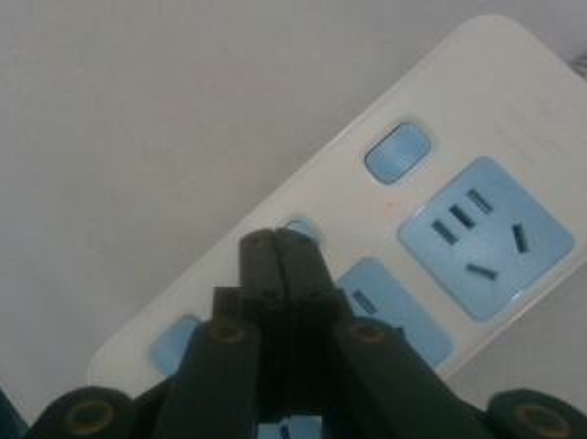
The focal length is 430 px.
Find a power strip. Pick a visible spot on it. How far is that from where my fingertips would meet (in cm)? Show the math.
Where the fingertips would meet: at (268, 258), depth: about 11.2 cm
Power strip: at (472, 188), depth: about 11.6 cm
Forward = object depth - fingertip depth = 11.6 - 11.2 = 0.4 cm
Right of the fingertips: about 5.7 cm
Down from the fingertips: about -1.9 cm
Distance = sqrt(forward^2 + right^2 + down^2) = sqrt(0.4^2 + 5.7^2 + (-1.9)^2) = 6.0 cm
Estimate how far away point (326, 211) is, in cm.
12.1
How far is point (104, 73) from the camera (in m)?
0.166
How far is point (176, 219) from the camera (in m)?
0.158
